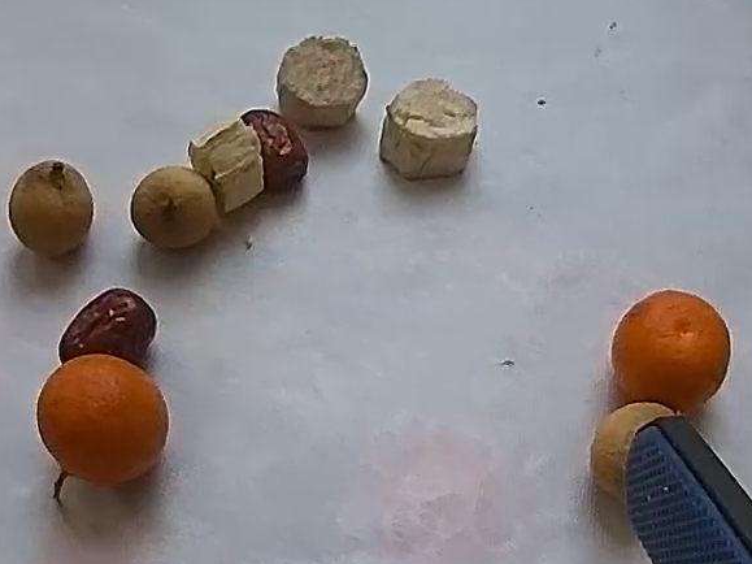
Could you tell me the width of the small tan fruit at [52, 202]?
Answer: Roughly 1.0in.
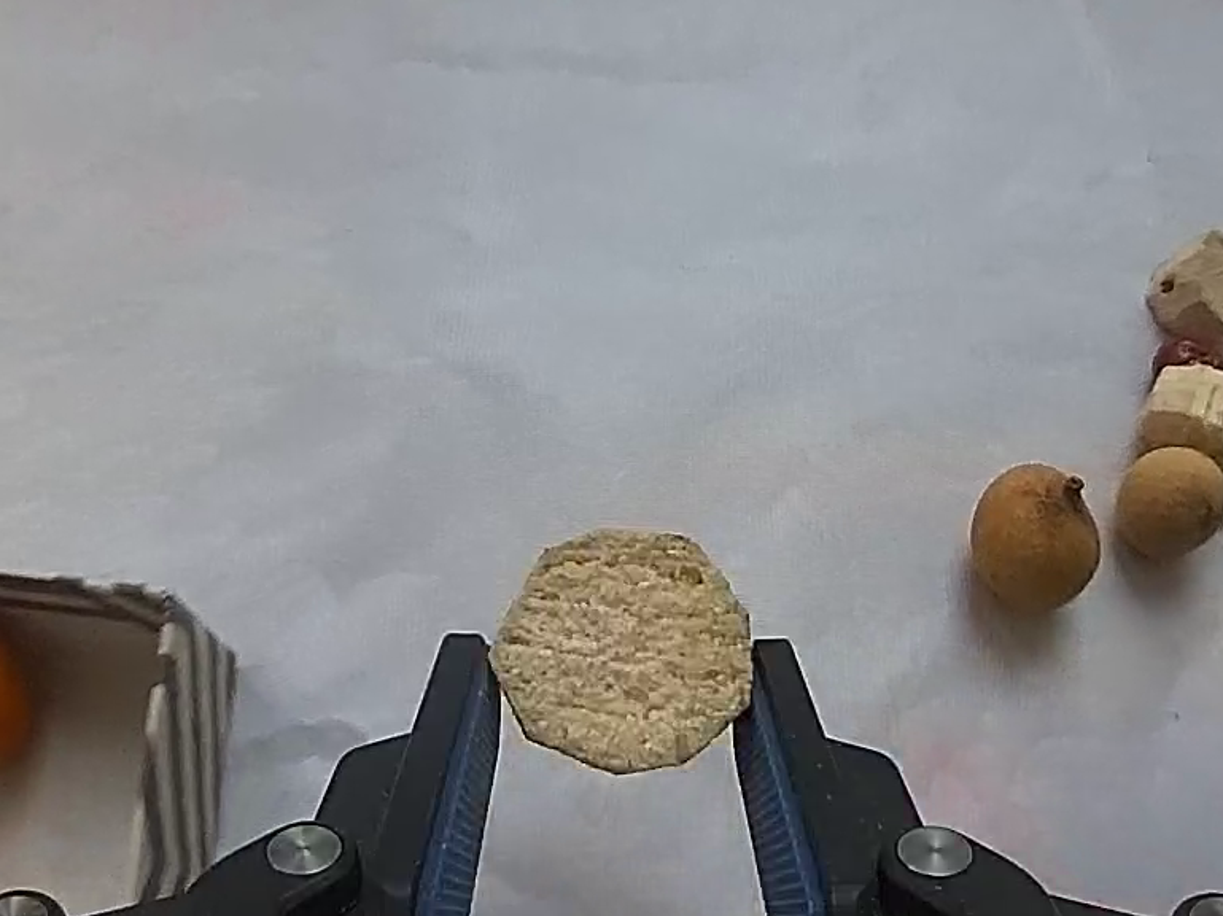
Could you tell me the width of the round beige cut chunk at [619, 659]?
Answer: Roughly 1.2in.
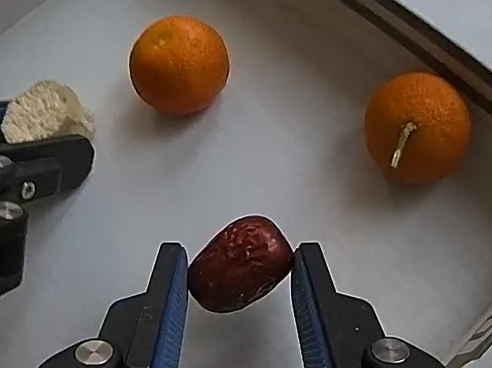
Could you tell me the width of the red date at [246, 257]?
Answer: Roughly 0.8in.
